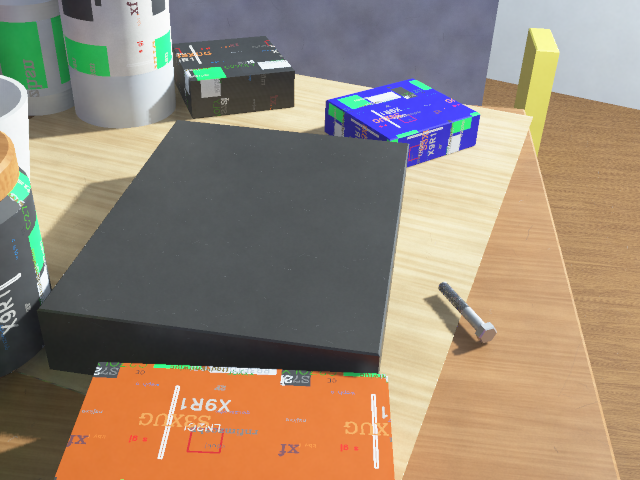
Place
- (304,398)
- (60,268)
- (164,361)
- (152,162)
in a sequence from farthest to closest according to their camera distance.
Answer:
1. (152,162)
2. (60,268)
3. (164,361)
4. (304,398)

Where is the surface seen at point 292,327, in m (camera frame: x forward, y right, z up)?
(0.331, -0.012, -0.038)

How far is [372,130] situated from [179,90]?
0.606 feet

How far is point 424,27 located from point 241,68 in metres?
0.434

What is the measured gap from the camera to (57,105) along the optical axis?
579mm

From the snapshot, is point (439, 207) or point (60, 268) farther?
point (439, 207)

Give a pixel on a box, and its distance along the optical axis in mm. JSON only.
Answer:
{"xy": [232, 76], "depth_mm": 573}

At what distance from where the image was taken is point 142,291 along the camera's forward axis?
348mm

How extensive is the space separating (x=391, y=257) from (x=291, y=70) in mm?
257

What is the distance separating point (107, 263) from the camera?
0.364m

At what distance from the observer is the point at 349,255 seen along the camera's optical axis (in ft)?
1.235

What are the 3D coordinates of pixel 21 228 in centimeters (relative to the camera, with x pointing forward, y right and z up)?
(32.6, -12.6, 0.5)

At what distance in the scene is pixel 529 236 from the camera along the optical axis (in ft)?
1.524

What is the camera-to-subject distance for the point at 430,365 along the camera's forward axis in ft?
1.203

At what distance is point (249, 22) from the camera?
3.195ft

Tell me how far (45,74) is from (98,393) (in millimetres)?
334

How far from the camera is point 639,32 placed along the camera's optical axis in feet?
8.993
